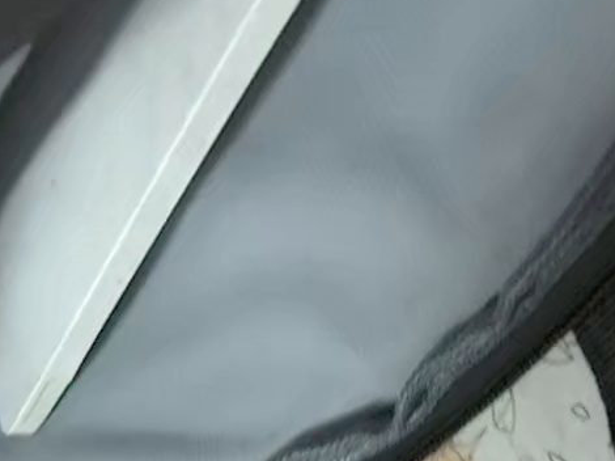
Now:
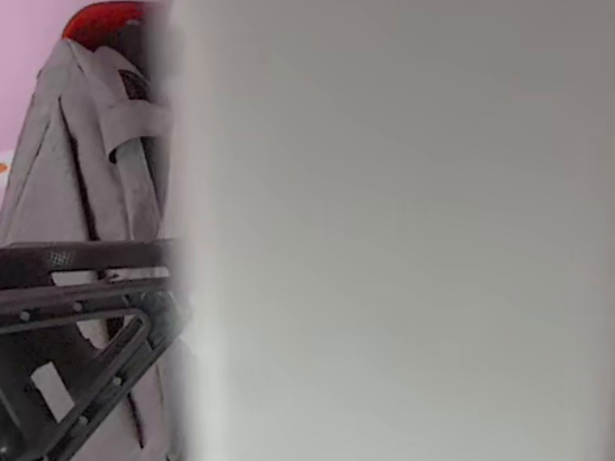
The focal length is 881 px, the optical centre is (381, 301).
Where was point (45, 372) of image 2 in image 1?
moved
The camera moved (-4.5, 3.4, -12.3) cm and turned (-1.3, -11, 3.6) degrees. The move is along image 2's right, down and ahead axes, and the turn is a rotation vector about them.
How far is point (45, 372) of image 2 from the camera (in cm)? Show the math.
Match in image 1: it moved, so can't triangulate
Estimated depth: about 28.2 cm
